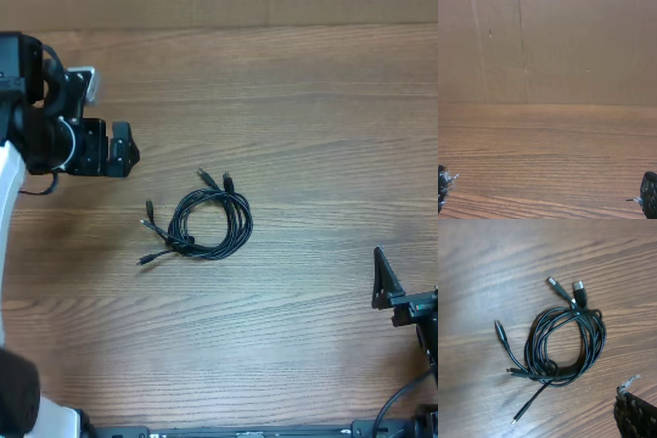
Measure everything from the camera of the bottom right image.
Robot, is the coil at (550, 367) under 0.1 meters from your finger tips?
no
